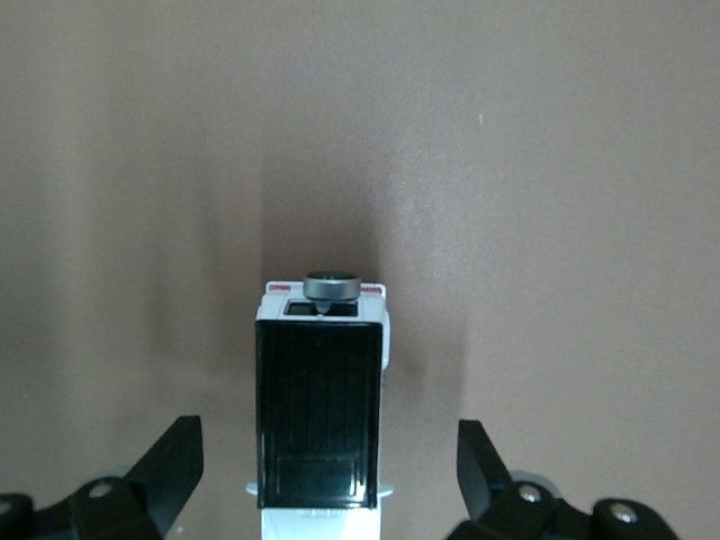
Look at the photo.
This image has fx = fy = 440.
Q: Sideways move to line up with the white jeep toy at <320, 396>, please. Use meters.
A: 0.003m to the left.
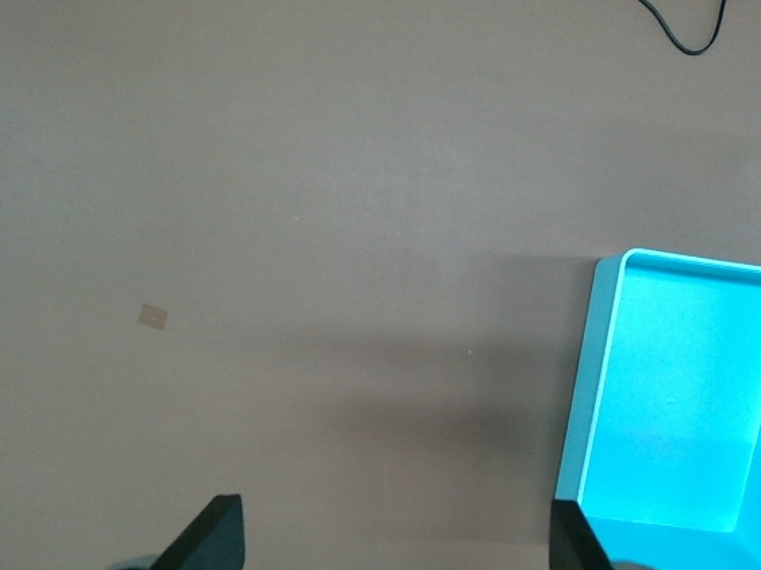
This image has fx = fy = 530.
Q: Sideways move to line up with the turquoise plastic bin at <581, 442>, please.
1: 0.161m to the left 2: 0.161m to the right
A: 2
